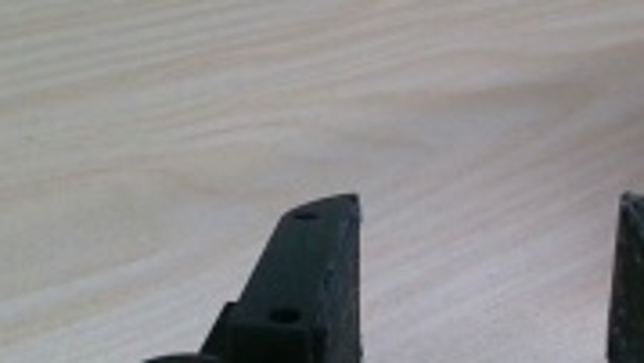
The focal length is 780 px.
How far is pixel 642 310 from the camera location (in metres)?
0.095

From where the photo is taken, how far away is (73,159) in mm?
196

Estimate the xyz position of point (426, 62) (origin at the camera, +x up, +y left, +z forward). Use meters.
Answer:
(0.034, -0.030, 0.225)

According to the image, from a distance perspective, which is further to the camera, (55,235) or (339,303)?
(55,235)

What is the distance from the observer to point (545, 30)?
23.8 cm

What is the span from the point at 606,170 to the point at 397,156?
55 millimetres

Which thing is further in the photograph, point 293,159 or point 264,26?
point 264,26

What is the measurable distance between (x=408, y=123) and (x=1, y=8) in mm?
115

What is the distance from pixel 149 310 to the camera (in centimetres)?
16.9

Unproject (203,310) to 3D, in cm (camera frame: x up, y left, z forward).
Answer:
(-2.8, 2.4, 16.9)

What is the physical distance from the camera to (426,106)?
0.700 feet

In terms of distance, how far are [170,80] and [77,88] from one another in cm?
2.3

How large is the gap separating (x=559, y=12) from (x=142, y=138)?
5.23 inches

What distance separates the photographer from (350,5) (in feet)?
0.792

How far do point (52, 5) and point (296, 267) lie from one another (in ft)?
0.553

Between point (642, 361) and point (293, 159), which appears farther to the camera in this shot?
point (293, 159)

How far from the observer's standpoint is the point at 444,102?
0.215 meters

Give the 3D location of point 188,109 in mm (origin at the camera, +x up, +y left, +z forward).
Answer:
(18, 33, 209)

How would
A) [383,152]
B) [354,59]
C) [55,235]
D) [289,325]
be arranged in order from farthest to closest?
[354,59] → [383,152] → [55,235] → [289,325]

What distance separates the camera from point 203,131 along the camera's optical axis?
0.670ft

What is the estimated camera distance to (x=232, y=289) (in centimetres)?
17.3

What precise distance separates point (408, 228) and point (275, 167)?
0.119 feet

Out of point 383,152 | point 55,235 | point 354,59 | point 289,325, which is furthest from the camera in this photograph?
point 354,59
